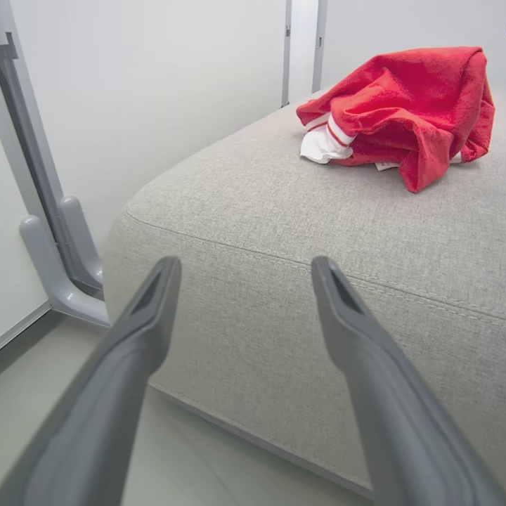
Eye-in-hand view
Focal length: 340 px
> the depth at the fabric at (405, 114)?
29.8 cm
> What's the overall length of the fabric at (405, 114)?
19.7 cm
